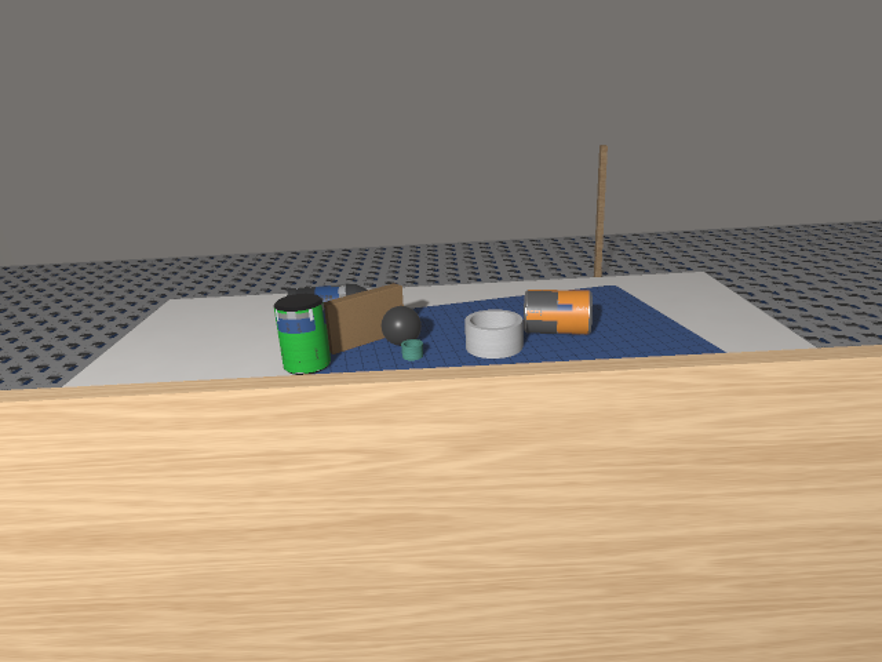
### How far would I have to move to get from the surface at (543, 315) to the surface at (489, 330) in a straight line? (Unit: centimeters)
11.3

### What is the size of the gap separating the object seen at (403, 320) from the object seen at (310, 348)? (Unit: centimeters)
9.3

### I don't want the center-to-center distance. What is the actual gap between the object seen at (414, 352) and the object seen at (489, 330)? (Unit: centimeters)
7.1

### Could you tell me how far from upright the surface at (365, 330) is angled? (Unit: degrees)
0

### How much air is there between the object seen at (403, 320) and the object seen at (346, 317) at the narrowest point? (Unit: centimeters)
1.1

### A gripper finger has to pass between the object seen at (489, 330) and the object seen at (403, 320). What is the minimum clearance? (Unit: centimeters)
7.5

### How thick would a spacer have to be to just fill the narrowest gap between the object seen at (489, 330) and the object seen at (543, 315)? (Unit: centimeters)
1.3

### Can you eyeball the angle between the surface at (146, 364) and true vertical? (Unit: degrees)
90

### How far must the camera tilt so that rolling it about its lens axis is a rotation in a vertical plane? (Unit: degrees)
22

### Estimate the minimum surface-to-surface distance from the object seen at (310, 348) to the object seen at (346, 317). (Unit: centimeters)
1.5

